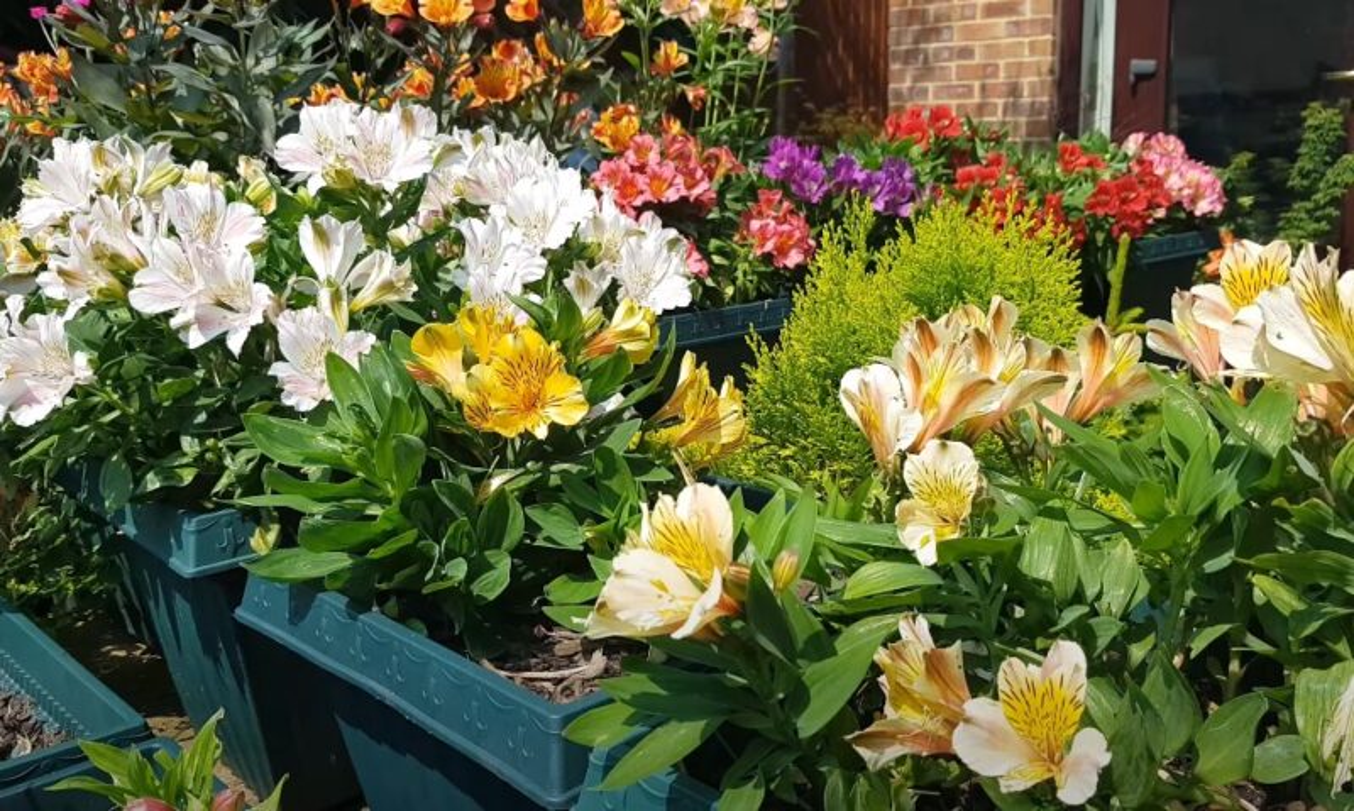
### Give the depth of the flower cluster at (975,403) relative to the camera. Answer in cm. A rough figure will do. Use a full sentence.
Along the camera's viewing axis, the flower cluster at (975,403) is 109 cm out.

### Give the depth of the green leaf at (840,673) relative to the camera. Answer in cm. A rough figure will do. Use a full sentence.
Along the camera's viewing axis, the green leaf at (840,673) is 105 cm out.

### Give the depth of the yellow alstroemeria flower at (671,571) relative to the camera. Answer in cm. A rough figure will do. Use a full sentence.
Along the camera's viewing axis, the yellow alstroemeria flower at (671,571) is 101 cm out.

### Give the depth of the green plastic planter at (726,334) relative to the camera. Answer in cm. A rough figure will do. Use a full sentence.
Along the camera's viewing axis, the green plastic planter at (726,334) is 247 cm out.

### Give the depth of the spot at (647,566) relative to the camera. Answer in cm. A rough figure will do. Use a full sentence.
Along the camera's viewing axis, the spot at (647,566) is 101 cm out.

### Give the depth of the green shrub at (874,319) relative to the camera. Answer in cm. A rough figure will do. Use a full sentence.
Along the camera's viewing axis, the green shrub at (874,319) is 188 cm out.

